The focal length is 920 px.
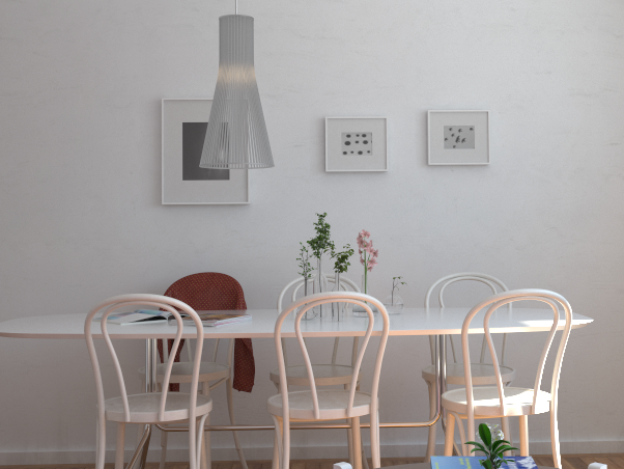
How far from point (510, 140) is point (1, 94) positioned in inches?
100

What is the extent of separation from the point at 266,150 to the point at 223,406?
159 cm

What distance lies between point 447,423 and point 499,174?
1608mm

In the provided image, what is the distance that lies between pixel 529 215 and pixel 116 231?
2.06m

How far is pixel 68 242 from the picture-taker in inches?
181

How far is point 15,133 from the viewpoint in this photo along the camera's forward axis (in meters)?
4.59

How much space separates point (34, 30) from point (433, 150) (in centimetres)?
207

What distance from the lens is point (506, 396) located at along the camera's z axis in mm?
3323

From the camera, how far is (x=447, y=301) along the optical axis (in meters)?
4.58

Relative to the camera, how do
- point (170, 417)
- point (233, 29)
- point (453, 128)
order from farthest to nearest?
1. point (453, 128)
2. point (233, 29)
3. point (170, 417)

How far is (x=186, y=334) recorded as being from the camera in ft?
10.5

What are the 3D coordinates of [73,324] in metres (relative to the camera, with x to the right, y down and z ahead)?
(-0.91, 0.34, 3.56)

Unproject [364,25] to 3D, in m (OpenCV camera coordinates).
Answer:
(0.26, -1.05, 4.58)

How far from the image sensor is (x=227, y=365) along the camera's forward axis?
13.7 feet

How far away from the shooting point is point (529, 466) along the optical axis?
153 centimetres

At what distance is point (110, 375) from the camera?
4596 millimetres

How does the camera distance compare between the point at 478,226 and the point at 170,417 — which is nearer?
the point at 170,417

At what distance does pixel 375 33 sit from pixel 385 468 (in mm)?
3198

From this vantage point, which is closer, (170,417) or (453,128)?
(170,417)

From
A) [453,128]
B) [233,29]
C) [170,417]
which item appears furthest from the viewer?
[453,128]

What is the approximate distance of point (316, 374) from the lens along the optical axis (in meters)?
3.93

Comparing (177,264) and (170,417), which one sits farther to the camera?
(177,264)

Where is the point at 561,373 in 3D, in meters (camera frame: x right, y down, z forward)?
(1.25, 0.69, 4.58)
